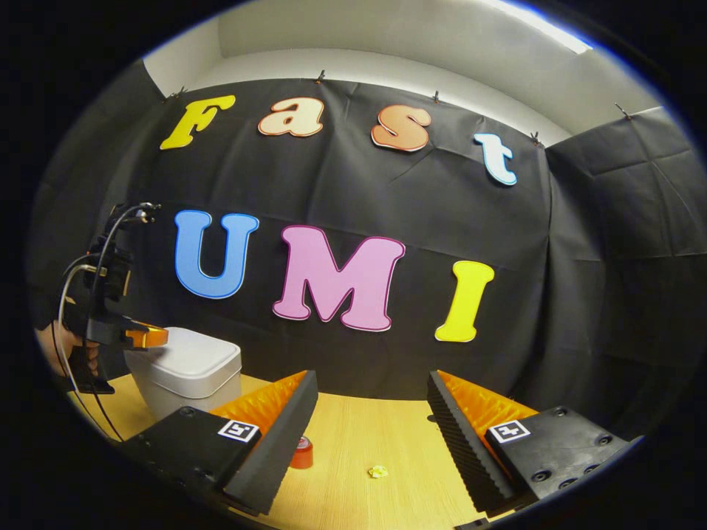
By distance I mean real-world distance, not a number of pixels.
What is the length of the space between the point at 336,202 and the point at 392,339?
1.646 feet

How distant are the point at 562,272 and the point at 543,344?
13.24 inches

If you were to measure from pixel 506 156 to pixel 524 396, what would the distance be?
3.718 feet

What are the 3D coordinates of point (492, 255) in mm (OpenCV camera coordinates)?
(467, -39, 692)

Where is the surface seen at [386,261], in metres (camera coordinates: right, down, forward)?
(0.093, -0.011, 0.667)

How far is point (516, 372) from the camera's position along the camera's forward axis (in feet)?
2.296

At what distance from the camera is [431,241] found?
679 millimetres

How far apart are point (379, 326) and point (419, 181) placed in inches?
20.79

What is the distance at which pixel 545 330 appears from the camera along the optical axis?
0.653 meters

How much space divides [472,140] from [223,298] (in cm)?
110.5

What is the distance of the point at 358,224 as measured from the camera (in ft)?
2.191

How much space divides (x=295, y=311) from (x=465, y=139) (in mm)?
923

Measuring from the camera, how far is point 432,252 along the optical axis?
0.679 meters

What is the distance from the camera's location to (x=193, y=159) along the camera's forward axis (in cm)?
57.9

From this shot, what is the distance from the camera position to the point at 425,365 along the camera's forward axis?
694mm

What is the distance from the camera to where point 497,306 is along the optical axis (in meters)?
0.696

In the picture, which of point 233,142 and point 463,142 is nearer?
point 233,142

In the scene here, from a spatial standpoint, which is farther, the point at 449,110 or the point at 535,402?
the point at 449,110

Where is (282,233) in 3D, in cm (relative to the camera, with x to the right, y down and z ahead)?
(-20.8, -10.5, 66.0)

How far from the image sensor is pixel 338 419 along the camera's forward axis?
565 millimetres

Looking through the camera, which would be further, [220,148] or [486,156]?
[486,156]
